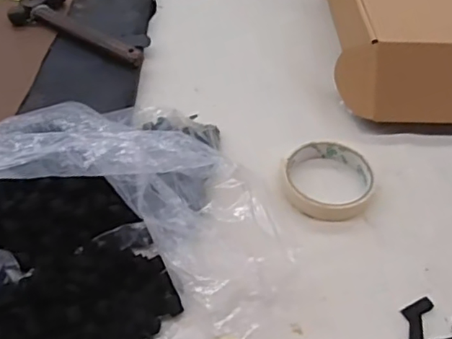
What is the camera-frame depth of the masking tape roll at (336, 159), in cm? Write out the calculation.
Opposite edges: (281, 180), (375, 180)
Actual span across the view ≈ 8.9 cm
Apparent span = 375 − 281 = 94 px
Focal length ≈ 550 px
Depth = focal length × actual span / apparent span = 550 × 8.9 / 94 = 52.1 cm
